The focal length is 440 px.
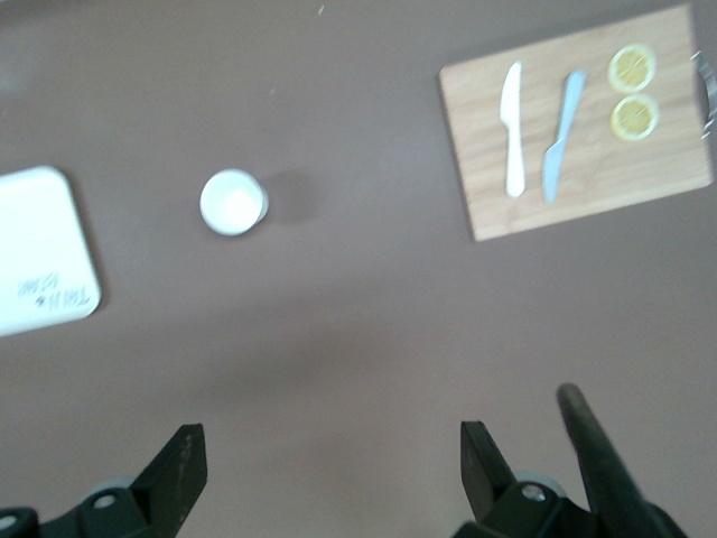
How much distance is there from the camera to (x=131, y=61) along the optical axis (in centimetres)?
59.9

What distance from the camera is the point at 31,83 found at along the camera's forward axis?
0.60m

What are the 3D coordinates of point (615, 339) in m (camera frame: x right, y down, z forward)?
(0.373, 0.100, 0.632)

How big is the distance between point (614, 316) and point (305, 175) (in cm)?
49.2

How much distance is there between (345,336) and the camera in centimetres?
64.2

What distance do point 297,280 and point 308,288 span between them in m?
0.02

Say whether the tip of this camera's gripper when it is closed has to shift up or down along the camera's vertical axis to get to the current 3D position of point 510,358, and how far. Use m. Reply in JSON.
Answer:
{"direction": "down", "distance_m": 0.069}

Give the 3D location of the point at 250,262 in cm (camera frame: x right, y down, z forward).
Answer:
(-16.1, -1.2, 63.1)

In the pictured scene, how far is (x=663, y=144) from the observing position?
58.7 cm

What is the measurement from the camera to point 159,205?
624 millimetres

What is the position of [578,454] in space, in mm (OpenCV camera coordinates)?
(68, 57, 134)

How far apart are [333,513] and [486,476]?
0.66 metres

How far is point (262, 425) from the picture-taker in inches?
26.11

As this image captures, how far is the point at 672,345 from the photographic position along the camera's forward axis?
0.63 m

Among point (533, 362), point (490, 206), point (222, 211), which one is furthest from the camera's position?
point (533, 362)

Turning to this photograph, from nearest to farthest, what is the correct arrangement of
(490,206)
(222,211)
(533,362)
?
1. (222,211)
2. (490,206)
3. (533,362)

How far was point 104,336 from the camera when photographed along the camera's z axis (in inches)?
25.65

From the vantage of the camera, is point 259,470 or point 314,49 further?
point 259,470

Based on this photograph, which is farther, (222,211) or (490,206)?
(490,206)

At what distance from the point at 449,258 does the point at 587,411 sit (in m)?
0.47

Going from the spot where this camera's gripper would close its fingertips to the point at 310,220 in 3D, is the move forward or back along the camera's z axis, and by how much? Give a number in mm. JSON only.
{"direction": "forward", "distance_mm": 457}

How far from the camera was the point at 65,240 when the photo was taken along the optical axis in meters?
0.63

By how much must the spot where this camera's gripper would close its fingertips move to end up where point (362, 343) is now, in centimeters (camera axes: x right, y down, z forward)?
(1.2, 4.8, 47.9)

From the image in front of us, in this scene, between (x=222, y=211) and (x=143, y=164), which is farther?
(x=143, y=164)

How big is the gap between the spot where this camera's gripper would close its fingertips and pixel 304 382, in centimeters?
50.6

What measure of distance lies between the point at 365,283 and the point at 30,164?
514 millimetres

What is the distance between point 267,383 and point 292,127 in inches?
14.87
